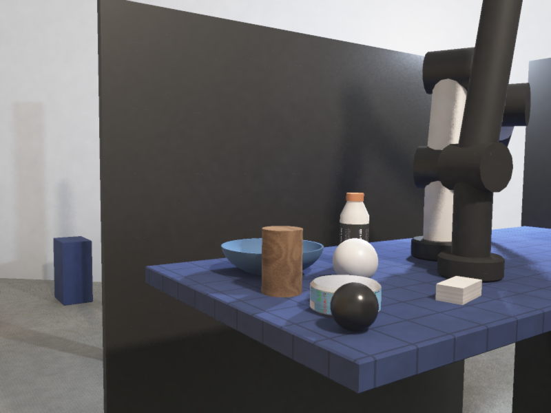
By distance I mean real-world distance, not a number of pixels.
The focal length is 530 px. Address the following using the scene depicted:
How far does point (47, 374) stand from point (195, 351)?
1390 millimetres

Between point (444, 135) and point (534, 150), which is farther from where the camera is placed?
point (534, 150)

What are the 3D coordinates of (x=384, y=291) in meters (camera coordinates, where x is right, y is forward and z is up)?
(0.152, 0.735, -0.118)

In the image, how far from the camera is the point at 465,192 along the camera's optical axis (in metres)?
0.81

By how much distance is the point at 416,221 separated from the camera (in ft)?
5.17

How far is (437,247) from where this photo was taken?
0.96 meters

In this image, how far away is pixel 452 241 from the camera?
2.747 feet

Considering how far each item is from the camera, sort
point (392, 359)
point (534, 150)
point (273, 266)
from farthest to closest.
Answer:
1. point (534, 150)
2. point (273, 266)
3. point (392, 359)

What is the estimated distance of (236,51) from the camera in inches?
46.81

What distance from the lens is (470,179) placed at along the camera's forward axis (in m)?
0.80

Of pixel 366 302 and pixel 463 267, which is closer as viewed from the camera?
pixel 366 302

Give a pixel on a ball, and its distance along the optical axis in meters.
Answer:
(354, 306), 0.535 meters

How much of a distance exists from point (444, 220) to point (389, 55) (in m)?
0.66

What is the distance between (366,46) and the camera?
1.41 m

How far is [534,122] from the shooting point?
4.981 feet

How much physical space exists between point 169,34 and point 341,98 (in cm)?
48.7

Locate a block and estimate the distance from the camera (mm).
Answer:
[459,290], 670 mm

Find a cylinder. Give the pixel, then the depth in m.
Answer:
[282, 261], 0.693 m

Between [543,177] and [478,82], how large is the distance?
2.734ft

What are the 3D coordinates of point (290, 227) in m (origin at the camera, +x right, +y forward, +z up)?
(0.021, 0.728, -0.029)
